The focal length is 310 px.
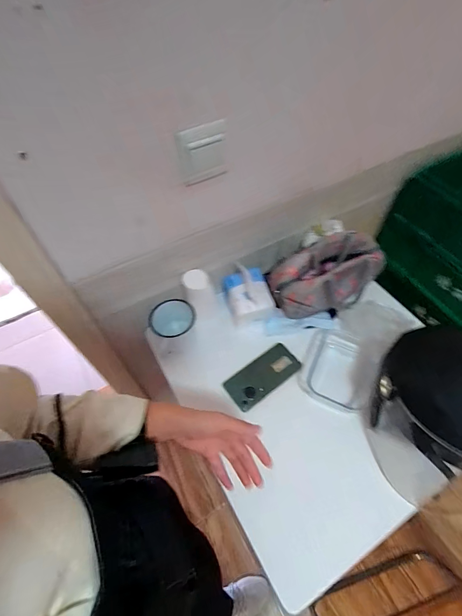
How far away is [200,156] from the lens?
497 mm

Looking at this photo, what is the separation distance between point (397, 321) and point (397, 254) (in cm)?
38.2

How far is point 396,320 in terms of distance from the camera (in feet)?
2.170

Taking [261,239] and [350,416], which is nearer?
[350,416]

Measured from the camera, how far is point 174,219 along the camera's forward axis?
1.935 ft

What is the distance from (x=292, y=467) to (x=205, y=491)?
2.321 ft

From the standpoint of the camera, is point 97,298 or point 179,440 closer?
point 179,440

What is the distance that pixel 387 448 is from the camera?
1.917ft

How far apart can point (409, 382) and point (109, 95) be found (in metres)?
0.659

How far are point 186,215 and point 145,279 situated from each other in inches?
5.99

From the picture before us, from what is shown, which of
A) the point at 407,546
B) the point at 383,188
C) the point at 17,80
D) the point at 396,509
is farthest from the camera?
the point at 407,546

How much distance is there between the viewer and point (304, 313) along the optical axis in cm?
73.2

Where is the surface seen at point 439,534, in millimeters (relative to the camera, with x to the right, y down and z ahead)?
(691, 754, 1032)

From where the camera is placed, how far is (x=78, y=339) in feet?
2.177

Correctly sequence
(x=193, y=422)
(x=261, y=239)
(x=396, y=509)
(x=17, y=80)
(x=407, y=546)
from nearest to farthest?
(x=17, y=80)
(x=193, y=422)
(x=396, y=509)
(x=261, y=239)
(x=407, y=546)

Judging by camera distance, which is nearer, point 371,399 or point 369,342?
point 371,399

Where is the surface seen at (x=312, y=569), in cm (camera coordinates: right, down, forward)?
(13.3, 42.7, 50.7)

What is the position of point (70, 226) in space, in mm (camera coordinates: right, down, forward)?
(-236, -120, 458)

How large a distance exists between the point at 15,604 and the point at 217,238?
0.585 meters

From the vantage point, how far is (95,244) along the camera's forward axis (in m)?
0.501

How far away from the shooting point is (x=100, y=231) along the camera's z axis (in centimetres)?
49.0

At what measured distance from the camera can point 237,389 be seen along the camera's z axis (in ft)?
2.123

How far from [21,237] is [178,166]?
0.837 feet
